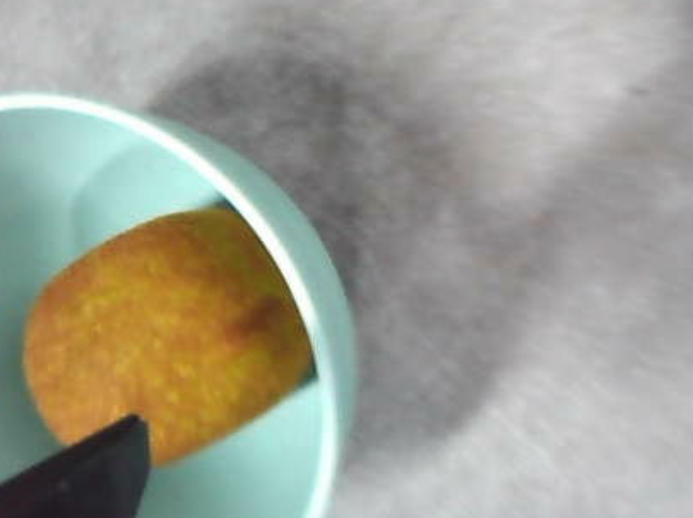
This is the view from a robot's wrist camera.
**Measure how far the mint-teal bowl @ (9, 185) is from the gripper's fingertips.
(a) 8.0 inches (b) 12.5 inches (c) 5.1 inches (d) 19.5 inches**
c

